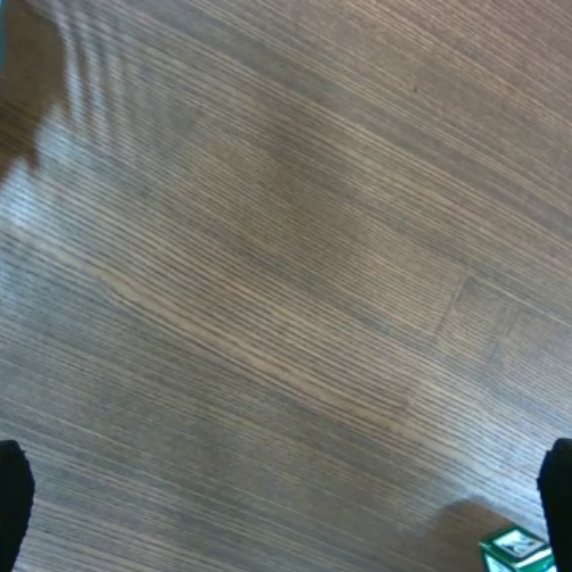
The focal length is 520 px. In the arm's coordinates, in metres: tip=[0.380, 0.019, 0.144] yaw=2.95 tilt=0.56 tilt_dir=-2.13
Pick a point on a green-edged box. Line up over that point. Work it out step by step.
Green-edged box: at (515, 550)
Where the gripper would land: (215, 378)
Gap right in the picture ≈ 0.159 m
Gap up in the picture ≈ -0.093 m
Picture right, in the arm's axes = (cos(yaw), sin(yaw)) = (cos(2.95), sin(2.95)) = (-0.982, 0.190)
Picture up, in the arm's axes = (-sin(yaw), cos(yaw)) = (-0.190, -0.982)
Move = gap right × picture right + gap up × picture up = 0.159 × (-0.982, 0.190) + (-0.093) × (-0.190, -0.982) = (-0.138, 0.122) m
Goal = tip + move = (0.380, 0.019) + (-0.138, 0.122) = (0.242, 0.141) m
Length of the move = √((-0.138)² + 0.122²) = 0.184 m
Lined up before moving (within 0.02 m)? 0.184 ≥ 0.02, so no
